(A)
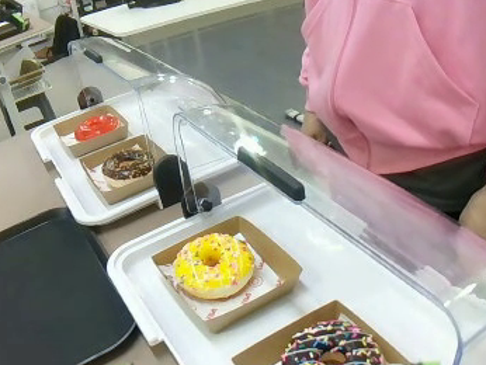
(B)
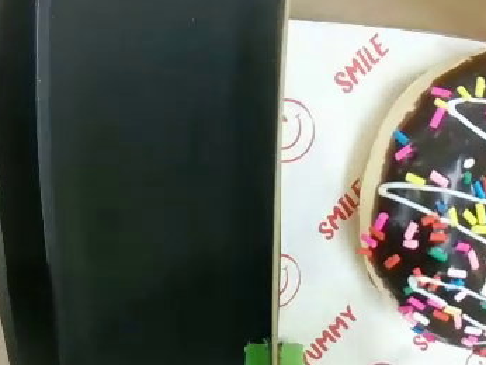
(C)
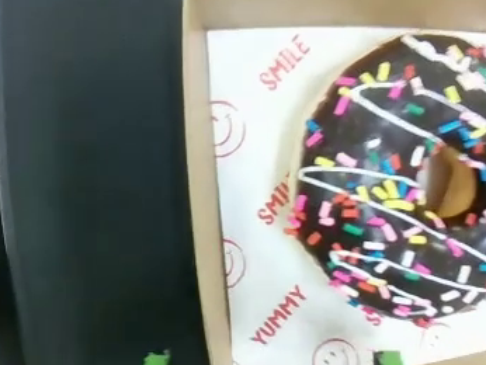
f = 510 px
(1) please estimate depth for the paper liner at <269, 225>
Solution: 16.3 cm
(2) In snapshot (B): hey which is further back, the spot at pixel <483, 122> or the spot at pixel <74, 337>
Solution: the spot at pixel <74, 337>
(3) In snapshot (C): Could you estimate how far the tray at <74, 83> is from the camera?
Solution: 15.3 cm
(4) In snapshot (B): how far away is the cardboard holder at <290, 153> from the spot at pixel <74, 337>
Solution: 9.0 cm
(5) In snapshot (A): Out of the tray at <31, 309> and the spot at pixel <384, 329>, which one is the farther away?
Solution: the tray at <31, 309>
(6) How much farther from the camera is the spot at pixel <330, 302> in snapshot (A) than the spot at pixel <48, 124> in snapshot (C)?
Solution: 34.5 cm
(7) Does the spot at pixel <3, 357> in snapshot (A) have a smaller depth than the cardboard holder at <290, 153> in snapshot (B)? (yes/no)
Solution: no
